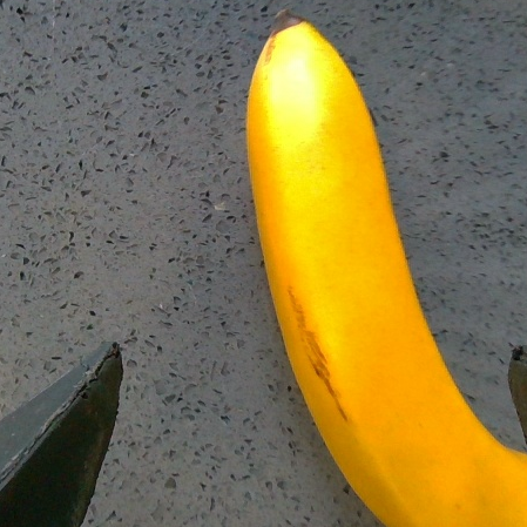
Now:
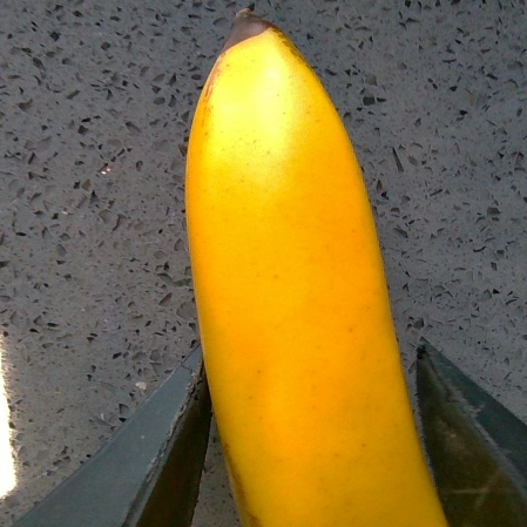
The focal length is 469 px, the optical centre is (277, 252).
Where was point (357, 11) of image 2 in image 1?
[341, 11]
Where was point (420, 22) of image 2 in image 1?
[386, 19]
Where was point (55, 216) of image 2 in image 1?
[125, 157]
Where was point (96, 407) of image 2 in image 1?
[156, 299]
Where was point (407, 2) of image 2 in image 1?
[376, 6]
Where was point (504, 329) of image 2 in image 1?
[455, 242]
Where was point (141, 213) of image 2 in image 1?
[188, 154]
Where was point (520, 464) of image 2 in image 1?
on the gripper
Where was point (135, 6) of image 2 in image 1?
[182, 6]
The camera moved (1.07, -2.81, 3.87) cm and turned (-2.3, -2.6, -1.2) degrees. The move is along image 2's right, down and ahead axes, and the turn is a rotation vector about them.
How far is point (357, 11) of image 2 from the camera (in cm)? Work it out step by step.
In image 1: (341, 11)
Lens distortion: small
Corrected for the turn = (341, 11) rotated by (2.3, 2.6, 1.2) degrees = (370, -14)
Shift in y = -14 - 11 = -25 px
Pixels from centre = -14 - 252 = -266 px
Depth = (focal length * move down - pixels from centre * move ahead) / shift = (469 * (-2.81) - (-266) * 3.87) / (-25) = (-1317.89 - (-1029.42)) / (-25) = -288.47 / (-25) = 11.5 cm
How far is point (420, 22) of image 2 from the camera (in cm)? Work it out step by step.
In image 1: (386, 19)
Lens distortion: small
Corrected for the turn = (386, 19) rotated by (2.3, 2.6, 1.2) degrees = (417, -5)
Shift in y = -5 - 22 = -27 px
Pixels from centre = -5 - 252 = -257 px
Depth = (focal length * move down - pixels from centre * move ahead) / shift = (469 * (-2.81) - (-257) * 3.87) / (-27) = (-1317.89 - (-994.59)) / (-27) = -323.3 / (-27) = 12.0 cm
